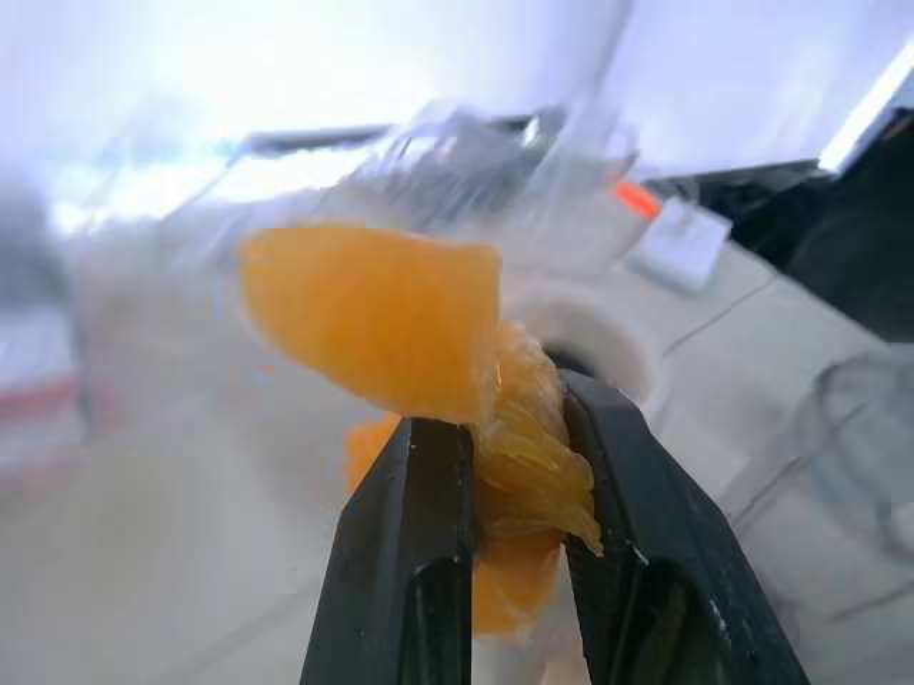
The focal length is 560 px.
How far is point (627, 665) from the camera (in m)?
0.065
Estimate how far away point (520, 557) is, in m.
0.078
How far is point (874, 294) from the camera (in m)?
0.802
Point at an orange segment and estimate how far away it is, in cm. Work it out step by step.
Pixel: (389, 313)
Edges: (355, 393), (383, 231)
Apparent size = sqrt((383 - 355)^2 + (393 - 231)^2) = 164 px
Real size: about 2.1 cm
Distance = focal length * real size / apparent size = 560 * 2.1 / 164 = 7.2 cm
